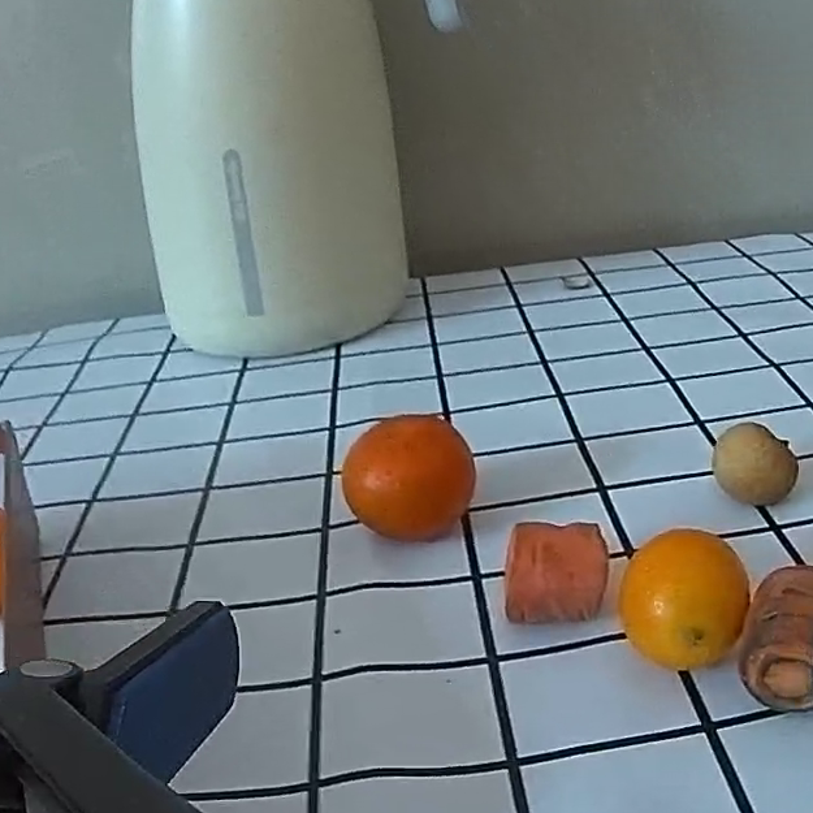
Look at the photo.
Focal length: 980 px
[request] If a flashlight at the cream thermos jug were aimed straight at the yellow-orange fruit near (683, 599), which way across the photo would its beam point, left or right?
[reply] Right
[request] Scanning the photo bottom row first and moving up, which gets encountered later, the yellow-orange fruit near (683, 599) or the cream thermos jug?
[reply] The cream thermos jug
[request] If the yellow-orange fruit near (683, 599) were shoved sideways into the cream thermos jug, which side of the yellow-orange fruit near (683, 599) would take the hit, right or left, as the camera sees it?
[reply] Left
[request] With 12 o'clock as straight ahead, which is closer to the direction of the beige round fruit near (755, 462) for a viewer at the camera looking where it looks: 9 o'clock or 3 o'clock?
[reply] 3 o'clock
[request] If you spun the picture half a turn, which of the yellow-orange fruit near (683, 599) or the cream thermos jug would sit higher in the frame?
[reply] The yellow-orange fruit
